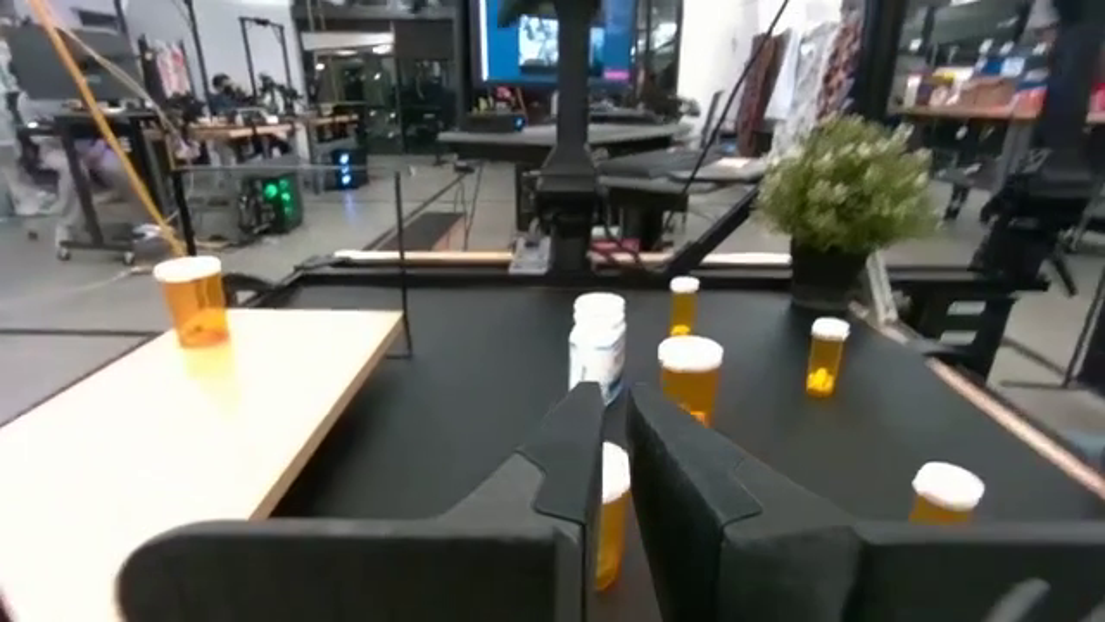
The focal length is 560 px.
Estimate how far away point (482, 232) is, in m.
3.613
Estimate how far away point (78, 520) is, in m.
0.269
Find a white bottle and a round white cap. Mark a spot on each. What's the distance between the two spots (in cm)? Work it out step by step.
White bottle: pixel (596, 339), depth ≈ 44.3 cm
Round white cap: pixel (953, 489), depth ≈ 26.9 cm
Gap in the image plane ≈ 17.5 cm
Depth gap = 44.3 − 26.9 = 17.4 cm
Total distance = √(gap in the image plane² + depth gap²) = √(17.5² + 17.4²) = 24.7 cm
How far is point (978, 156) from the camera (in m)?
4.417
